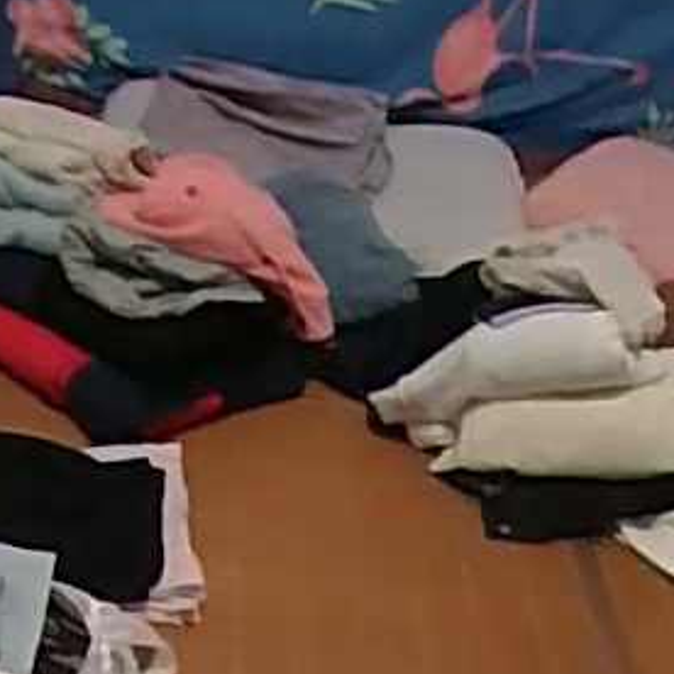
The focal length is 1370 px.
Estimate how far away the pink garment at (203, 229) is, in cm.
173.4
